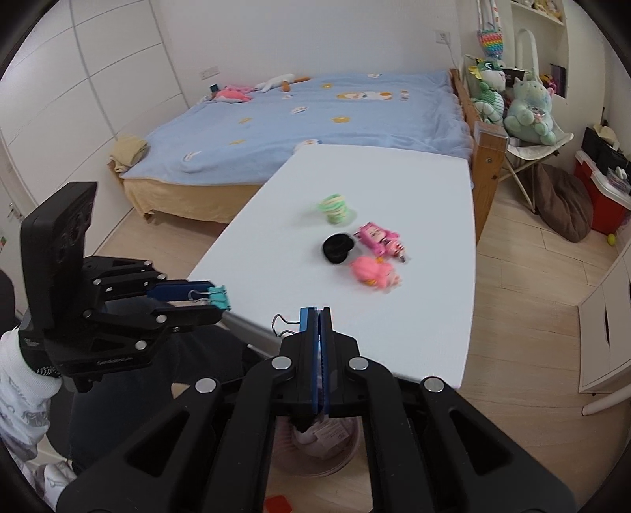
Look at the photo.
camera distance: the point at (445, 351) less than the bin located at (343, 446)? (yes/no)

yes

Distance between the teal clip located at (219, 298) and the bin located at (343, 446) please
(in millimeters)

Roughly 533 mm in a straight line.

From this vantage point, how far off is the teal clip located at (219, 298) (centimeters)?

That's 18.4 cm.

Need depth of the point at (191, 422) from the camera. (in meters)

I'd estimate 0.048 m.

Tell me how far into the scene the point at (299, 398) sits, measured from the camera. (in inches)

I'd estimate 2.7 in.

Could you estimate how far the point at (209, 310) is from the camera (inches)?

Roughly 6.6 in.

